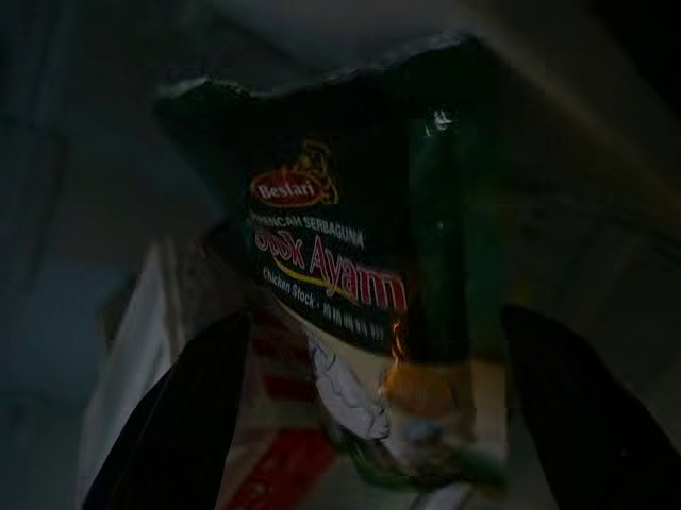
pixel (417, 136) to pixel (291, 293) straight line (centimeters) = 5.5
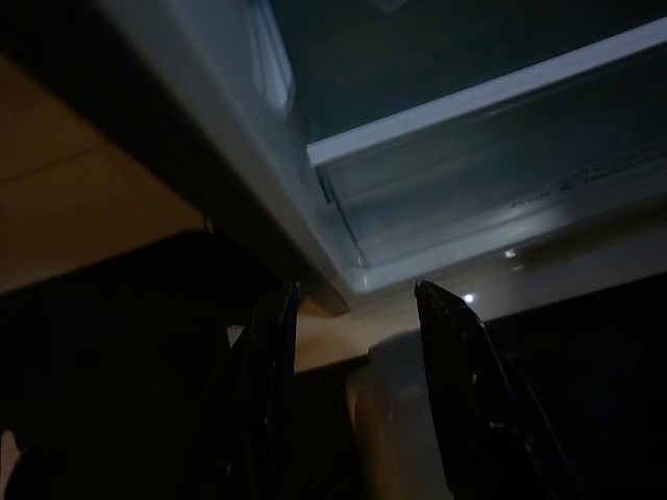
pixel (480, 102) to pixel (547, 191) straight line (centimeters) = 22.8
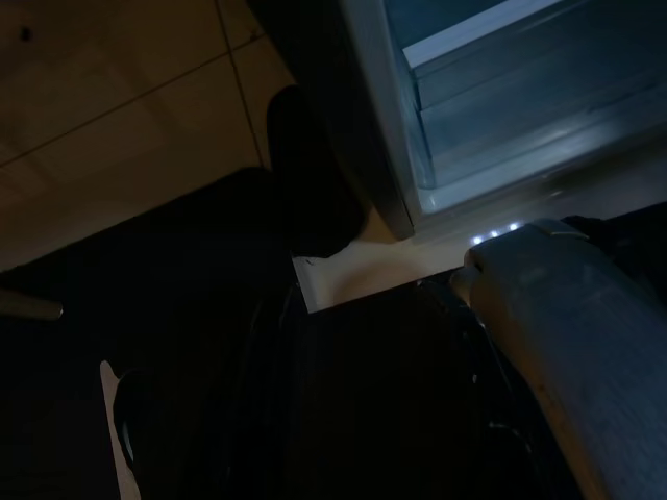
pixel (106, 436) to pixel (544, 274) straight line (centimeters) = 64.5
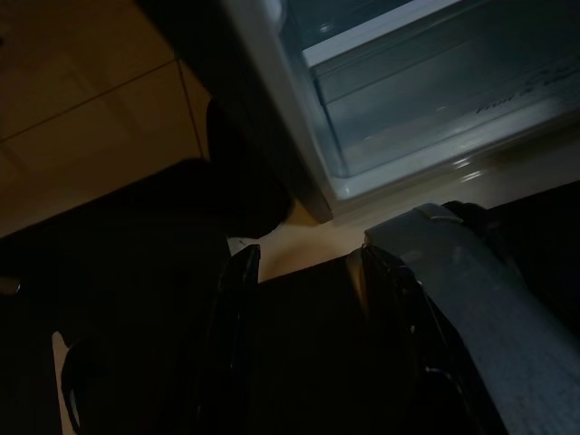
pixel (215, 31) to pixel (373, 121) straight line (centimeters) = 24.4
